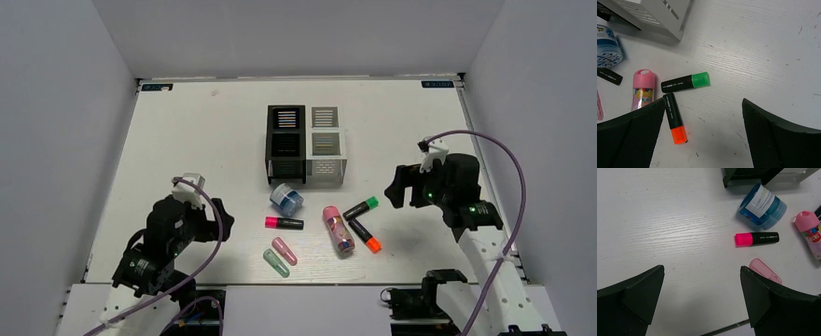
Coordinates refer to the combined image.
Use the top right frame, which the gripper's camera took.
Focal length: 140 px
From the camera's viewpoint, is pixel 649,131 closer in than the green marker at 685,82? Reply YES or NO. YES
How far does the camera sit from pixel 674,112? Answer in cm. It's 28.1 centimeters away.
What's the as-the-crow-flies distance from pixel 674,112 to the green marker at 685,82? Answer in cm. Looks like 6.6 centimeters.
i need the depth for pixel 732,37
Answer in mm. Close to 277 millimeters.
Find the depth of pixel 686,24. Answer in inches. Depth: 11.8 inches.
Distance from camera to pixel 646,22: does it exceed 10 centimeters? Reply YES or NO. YES
